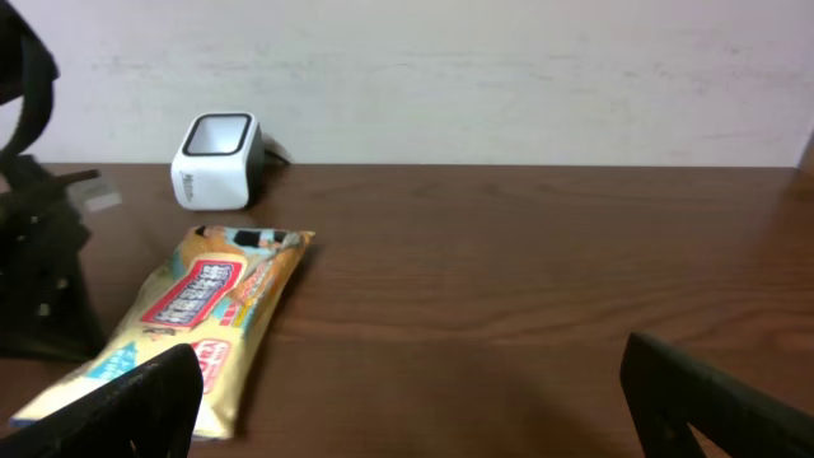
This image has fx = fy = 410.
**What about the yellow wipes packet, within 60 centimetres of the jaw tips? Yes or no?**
Yes

